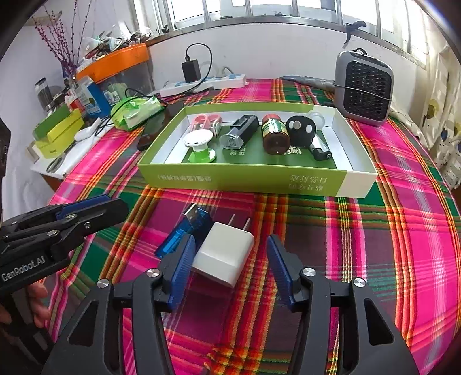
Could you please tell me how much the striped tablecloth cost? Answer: The photo can't show its price.
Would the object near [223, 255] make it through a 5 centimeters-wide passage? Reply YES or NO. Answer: YES
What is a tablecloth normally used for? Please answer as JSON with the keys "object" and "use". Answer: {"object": "tablecloth", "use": "covering and protecting a table"}
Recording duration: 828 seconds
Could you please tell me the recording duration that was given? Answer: The recording duration given is 828 seconds.
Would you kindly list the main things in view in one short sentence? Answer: I can see a green and white box of small items, a pale block-shaped object, a blue and black object, a grey device, a striped tablecloth, black gripper parts and a window.
